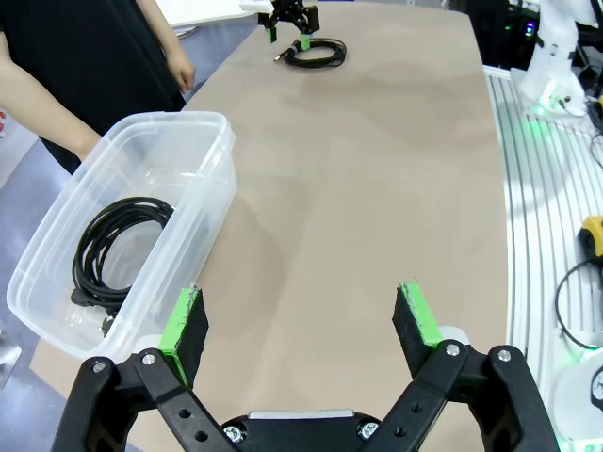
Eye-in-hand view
Between pixel x=113, y=243 and pixel x=193, y=234, which is further from where the shot was taken?
Pixel x=113, y=243.
Between pixel x=98, y=317 and pixel x=279, y=178, how much farther out is the latter? No need to be exact.
About 0.11 m.
I want to know how far pixel x=364, y=109 is from pixel x=98, y=317. No need to be exact.
About 0.53 m.
Is pixel x=364, y=109 in front of pixel x=408, y=175, as seen from the camera? Return a boolean.
False
Pixel x=379, y=391 is how far from pixel x=113, y=243? No need to be exact.
About 0.41 m.
Could you estimate how far pixel x=379, y=391 is from the camera? No need to be exact.
About 0.32 m.
how far away is pixel x=408, y=175 from pixel x=193, y=234
No need to be exact.
About 0.30 m.
